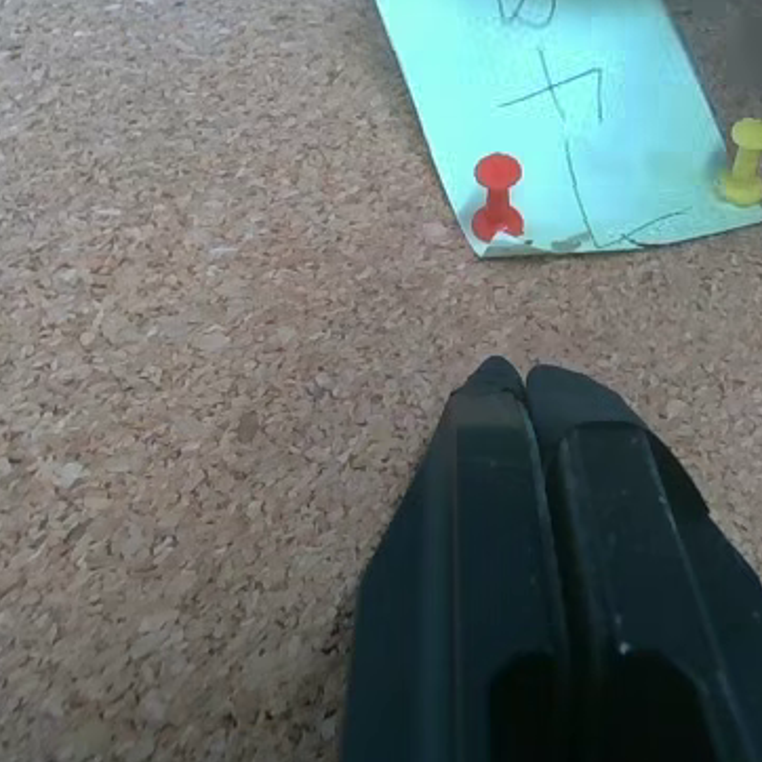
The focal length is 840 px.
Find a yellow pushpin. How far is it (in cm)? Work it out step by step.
Pixel: (746, 163)
Opposite edges: (738, 205), (753, 118)
Apparent size = sqrt((753 - 738)**2 + (205 - 118)**2) = 88 px
Real size ~ 1.4 cm
Distance = focal length * real size / apparent size = 840 * 1.4 / 88 = 13.4 cm
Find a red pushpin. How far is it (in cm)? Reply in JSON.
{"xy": [497, 194], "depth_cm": 12.3}
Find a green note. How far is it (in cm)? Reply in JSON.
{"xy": [560, 76], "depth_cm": 15.0}
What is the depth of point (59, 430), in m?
0.10
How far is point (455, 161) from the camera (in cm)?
13.8
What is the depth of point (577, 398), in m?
0.09
